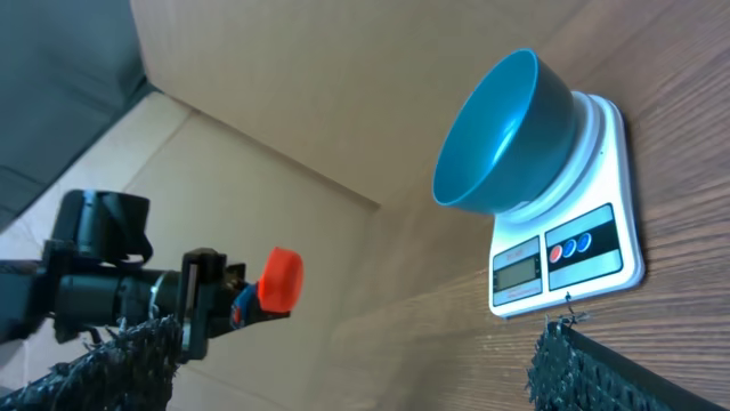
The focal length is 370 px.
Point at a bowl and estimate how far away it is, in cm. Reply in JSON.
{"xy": [505, 150], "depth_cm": 29.1}
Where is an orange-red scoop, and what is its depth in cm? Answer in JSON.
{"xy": [280, 283], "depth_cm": 35.0}
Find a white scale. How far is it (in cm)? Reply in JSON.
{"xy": [566, 250], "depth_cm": 30.3}
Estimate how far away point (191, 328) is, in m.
0.33
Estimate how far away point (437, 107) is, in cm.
74.9
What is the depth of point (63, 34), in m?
1.40
